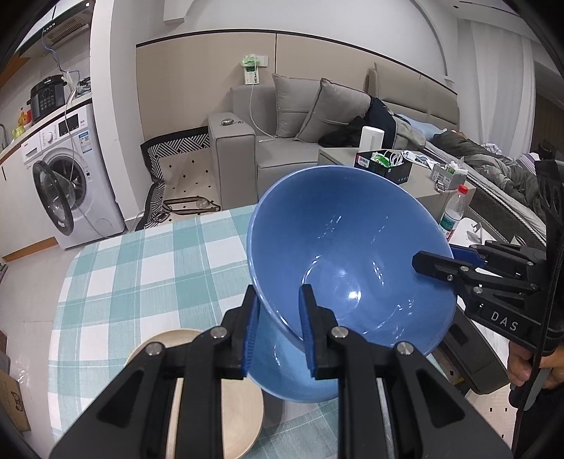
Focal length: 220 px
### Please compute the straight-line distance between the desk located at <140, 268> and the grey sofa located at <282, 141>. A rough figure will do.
Roughly 1.21 m.

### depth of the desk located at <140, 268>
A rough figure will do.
Roughly 0.39 m.

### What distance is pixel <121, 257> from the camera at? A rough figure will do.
Roughly 0.40 m.

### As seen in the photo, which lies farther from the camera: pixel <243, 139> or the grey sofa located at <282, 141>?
The grey sofa located at <282, 141>.

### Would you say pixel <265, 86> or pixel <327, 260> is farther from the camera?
Pixel <265, 86>.

